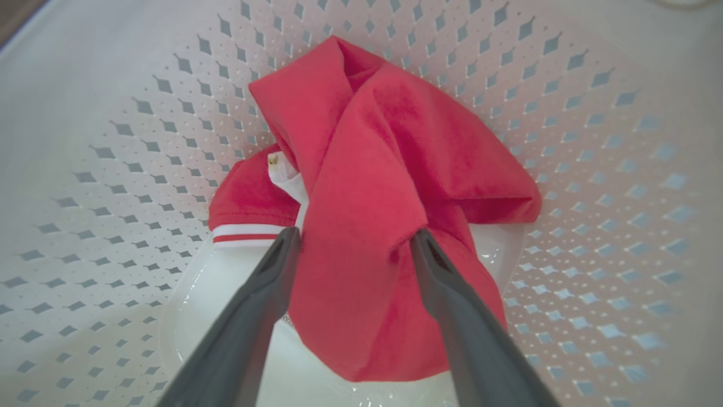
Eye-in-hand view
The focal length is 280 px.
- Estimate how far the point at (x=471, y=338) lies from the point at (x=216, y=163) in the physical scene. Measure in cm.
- about 18.1 centimetres
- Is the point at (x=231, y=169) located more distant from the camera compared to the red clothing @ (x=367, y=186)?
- yes
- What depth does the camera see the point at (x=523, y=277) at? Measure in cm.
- about 17.3 centimetres
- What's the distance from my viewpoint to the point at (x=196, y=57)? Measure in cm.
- about 12.7 centimetres
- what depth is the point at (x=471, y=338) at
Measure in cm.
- about 6.3 centimetres
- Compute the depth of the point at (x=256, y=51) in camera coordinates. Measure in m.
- about 0.148 metres
